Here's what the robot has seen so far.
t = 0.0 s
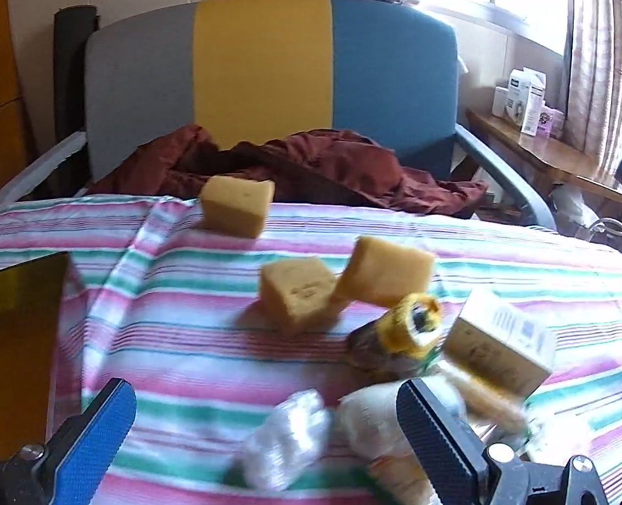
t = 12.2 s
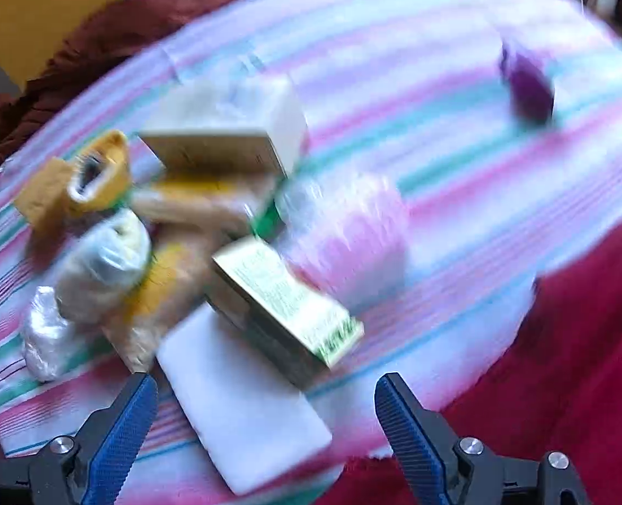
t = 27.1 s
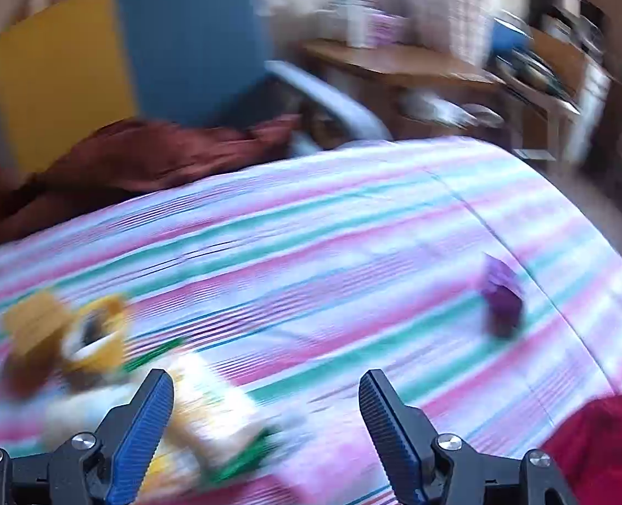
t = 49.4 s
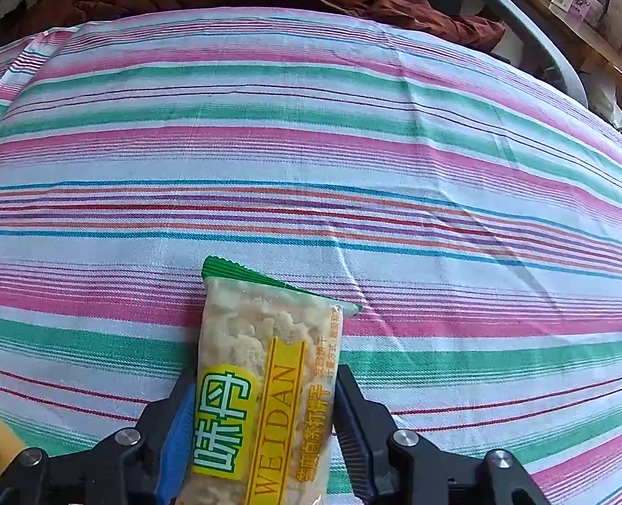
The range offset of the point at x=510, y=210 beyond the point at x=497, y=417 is 5 cm.
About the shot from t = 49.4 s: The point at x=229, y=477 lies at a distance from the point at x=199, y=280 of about 8 cm.
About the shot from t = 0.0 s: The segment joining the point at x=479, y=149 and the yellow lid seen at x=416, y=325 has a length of 76 cm.
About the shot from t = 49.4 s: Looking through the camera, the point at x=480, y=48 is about 36 cm away.
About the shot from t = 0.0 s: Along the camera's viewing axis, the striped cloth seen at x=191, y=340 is 26 cm out.
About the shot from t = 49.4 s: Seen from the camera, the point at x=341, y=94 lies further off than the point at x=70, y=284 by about 7 cm.
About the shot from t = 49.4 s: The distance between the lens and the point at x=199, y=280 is 13 cm.
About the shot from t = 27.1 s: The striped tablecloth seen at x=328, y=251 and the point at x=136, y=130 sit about 37 cm from each other.
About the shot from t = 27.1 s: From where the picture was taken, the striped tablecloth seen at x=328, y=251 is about 32 cm away.
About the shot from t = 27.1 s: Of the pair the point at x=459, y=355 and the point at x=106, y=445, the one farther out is the point at x=459, y=355.
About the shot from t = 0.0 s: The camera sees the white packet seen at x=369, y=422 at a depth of 18 cm.
